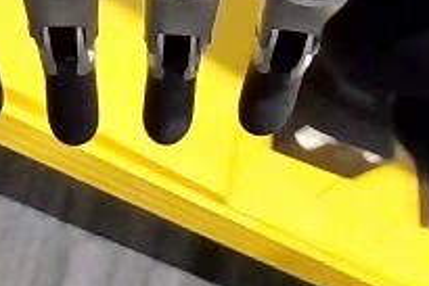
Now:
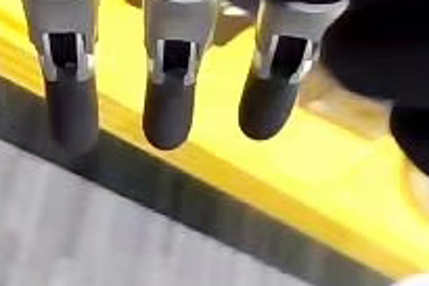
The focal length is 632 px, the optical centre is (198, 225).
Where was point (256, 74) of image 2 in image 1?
on the gripper
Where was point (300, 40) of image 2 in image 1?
on the gripper
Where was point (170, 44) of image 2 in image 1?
on the gripper
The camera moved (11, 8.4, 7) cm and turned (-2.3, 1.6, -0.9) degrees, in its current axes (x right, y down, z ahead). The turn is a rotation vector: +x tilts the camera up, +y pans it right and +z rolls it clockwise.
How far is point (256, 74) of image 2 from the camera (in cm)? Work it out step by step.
In image 1: it moves with the camera, so can't triangulate
Estimated depth ≈ 16.0 cm
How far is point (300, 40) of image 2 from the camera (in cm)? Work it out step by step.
In image 1: it moves with the camera, so can't triangulate
Estimated depth ≈ 14.3 cm
